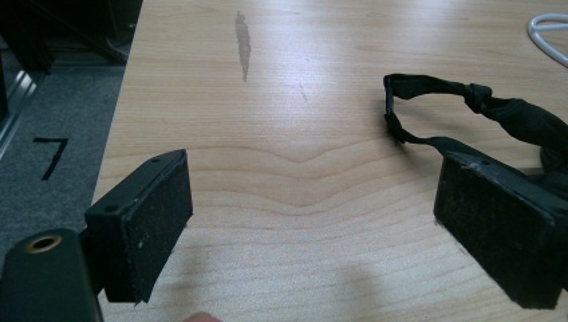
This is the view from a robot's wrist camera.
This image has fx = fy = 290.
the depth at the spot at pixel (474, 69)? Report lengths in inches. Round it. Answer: The depth is 9 in.
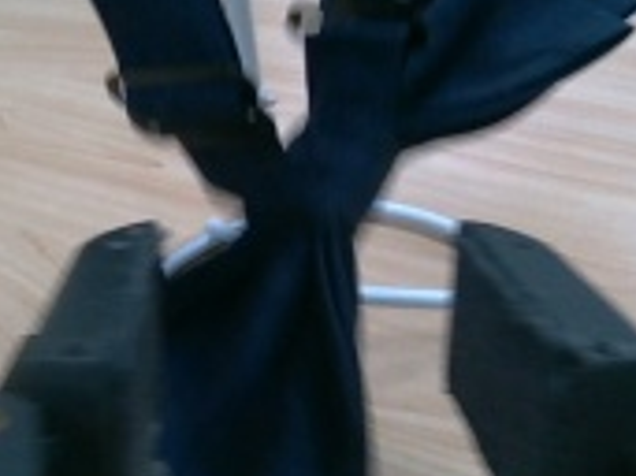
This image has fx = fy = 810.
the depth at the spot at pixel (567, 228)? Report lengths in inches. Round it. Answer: The depth is 11 in.
